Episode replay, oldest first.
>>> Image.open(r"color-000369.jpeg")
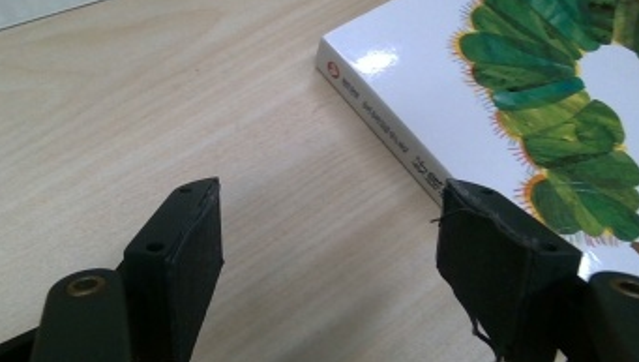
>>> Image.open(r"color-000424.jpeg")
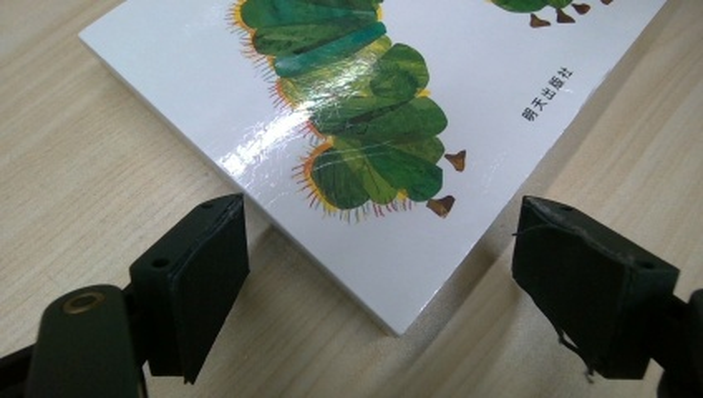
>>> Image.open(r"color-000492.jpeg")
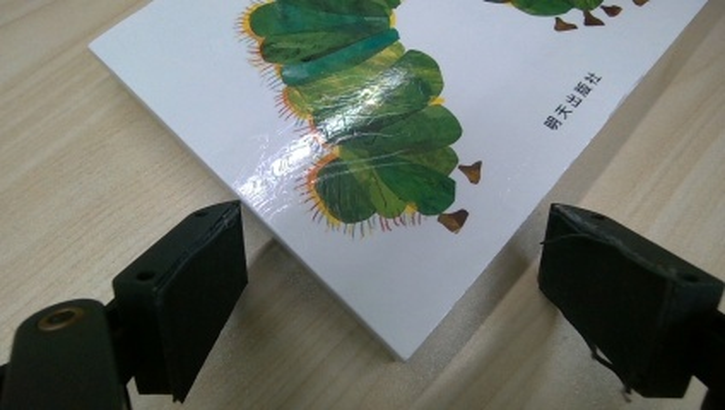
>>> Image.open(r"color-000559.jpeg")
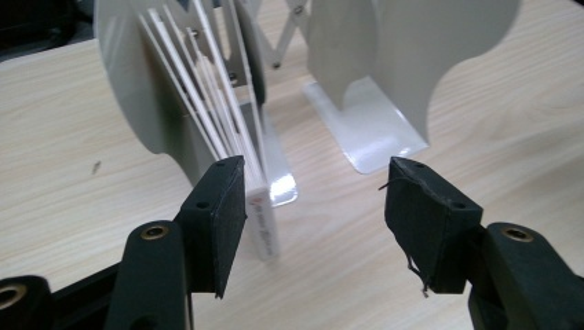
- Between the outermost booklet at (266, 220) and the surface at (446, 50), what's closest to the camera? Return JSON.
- {"estimate": "outermost booklet at (266, 220)"}
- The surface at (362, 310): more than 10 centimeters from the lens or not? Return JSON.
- {"estimate": true}
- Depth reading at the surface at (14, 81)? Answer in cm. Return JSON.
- {"estimate_cm": 36.6}
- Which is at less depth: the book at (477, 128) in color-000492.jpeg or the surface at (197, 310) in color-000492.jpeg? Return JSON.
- {"estimate": "surface at (197, 310) in color-000492.jpeg"}
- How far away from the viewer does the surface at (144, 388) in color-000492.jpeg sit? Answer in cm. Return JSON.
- {"estimate_cm": 6.0}
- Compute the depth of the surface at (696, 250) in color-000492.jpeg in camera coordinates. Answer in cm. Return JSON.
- {"estimate_cm": 10.5}
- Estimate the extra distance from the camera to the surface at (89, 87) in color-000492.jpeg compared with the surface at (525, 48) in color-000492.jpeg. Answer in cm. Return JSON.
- {"estimate_cm": 2.5}
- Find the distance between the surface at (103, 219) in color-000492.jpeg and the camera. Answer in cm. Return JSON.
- {"estimate_cm": 10.9}
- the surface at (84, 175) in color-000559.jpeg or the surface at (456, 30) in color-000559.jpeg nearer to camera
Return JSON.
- {"estimate": "surface at (456, 30) in color-000559.jpeg"}
